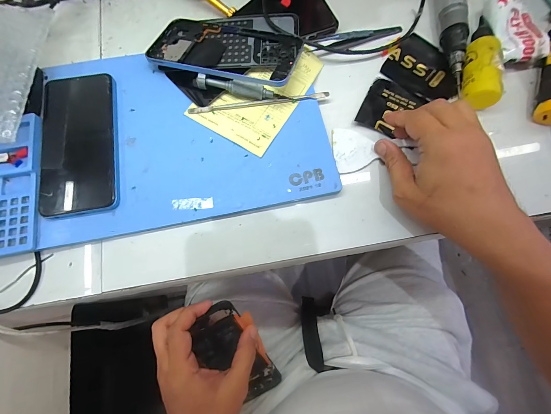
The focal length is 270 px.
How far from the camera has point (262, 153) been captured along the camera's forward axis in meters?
0.296

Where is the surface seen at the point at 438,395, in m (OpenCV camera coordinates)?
(0.210, 0.242, 0.347)

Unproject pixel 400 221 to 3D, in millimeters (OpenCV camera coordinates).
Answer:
(131, 15, 282)

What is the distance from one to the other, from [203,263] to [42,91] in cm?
28.6

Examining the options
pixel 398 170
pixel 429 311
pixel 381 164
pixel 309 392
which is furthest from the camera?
pixel 429 311

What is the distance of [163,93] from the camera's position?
0.318 meters

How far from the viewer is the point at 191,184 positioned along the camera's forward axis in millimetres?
289

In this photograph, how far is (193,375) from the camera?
0.869 ft

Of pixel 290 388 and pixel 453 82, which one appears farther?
pixel 290 388

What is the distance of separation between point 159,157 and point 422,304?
0.425 m

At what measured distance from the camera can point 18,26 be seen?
304mm

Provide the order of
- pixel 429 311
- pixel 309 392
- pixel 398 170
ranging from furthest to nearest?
1. pixel 429 311
2. pixel 309 392
3. pixel 398 170

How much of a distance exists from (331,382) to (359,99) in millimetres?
350

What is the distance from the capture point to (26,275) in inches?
10.57

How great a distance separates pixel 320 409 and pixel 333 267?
72.6cm

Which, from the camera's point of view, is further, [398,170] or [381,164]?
[381,164]

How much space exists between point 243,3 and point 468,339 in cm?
60.6

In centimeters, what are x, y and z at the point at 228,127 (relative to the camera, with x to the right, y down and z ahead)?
(-5.4, -9.0, 30.4)

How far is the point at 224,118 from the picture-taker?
0.308m

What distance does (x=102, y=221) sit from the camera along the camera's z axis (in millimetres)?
274

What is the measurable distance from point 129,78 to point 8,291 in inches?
10.26

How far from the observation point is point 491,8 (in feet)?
1.118

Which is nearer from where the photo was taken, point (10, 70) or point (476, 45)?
point (10, 70)
